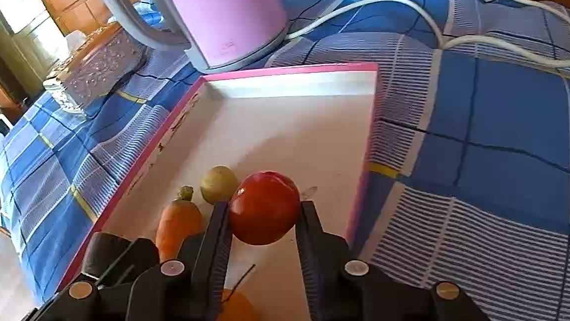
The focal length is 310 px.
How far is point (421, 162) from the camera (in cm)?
19.3
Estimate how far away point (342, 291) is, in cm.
7.1
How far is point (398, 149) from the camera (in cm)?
20.7
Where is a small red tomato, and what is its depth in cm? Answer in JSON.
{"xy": [265, 206], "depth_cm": 10.5}
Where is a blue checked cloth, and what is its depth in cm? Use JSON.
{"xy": [516, 181], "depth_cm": 15.0}
